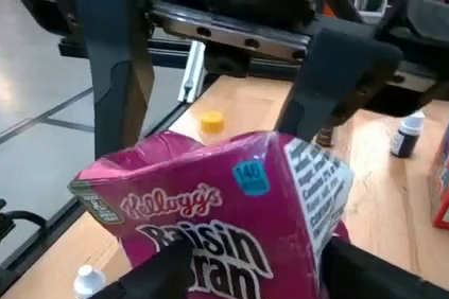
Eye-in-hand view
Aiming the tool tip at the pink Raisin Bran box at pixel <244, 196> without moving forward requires 0.5 cm left and 2.6 cm up.
